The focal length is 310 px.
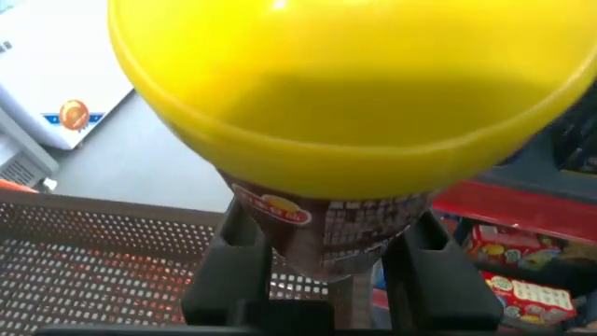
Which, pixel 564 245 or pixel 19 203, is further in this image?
pixel 564 245

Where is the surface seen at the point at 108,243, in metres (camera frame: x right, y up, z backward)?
(-0.259, -0.097, -0.414)

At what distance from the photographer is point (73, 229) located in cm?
40.5

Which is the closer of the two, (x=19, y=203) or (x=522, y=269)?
(x=19, y=203)

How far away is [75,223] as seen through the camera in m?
0.40

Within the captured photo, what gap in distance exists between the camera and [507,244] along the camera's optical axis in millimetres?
623

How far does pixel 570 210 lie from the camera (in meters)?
0.30

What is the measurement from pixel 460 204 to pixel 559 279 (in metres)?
0.52

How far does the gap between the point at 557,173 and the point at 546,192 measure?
0.03 meters

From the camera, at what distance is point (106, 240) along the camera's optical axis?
411 millimetres

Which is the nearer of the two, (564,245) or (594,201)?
(594,201)

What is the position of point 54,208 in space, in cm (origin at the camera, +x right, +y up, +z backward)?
(-31.1, -4.7, -38.5)

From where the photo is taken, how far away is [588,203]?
294mm

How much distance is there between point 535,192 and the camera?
0.31 metres

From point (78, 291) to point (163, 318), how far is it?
12.4 centimetres

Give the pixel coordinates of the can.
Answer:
(326,232)

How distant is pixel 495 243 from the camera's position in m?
0.63

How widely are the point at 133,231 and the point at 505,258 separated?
70.4cm
